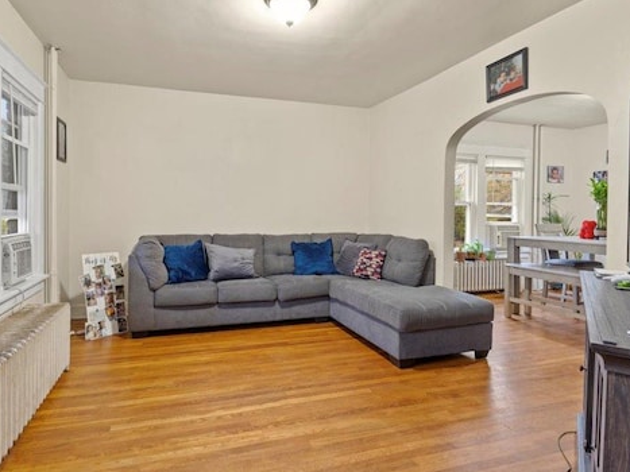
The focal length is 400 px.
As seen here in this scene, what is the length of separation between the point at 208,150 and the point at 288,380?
9.82 feet

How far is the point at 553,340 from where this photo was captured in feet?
12.8

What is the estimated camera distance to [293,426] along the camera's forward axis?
2229mm

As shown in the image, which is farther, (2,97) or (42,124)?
(42,124)

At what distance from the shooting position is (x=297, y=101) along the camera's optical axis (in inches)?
201

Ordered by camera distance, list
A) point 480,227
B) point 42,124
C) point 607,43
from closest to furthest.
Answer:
point 607,43
point 42,124
point 480,227

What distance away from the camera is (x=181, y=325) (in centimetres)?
385

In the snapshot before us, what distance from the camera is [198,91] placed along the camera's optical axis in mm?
4596

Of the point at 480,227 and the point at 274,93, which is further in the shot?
the point at 480,227

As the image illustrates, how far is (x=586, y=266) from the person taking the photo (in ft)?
14.3

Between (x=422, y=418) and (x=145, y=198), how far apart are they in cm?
365

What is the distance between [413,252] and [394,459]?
7.98 feet

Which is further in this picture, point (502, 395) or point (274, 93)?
point (274, 93)

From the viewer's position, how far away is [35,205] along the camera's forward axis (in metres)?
3.16

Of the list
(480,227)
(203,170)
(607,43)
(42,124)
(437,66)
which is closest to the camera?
(607,43)

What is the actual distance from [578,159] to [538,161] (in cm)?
68

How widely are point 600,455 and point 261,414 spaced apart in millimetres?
1669

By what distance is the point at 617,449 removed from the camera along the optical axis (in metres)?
1.11

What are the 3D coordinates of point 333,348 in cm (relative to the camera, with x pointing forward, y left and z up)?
(352, -15, -96)

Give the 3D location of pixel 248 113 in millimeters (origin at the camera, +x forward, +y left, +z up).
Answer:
(4899, 824, 1510)

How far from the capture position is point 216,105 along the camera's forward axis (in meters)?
4.74

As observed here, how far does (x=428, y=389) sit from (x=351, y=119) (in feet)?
12.2

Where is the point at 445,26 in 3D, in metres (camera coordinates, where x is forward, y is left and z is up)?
(3.01, -0.97, 1.57)
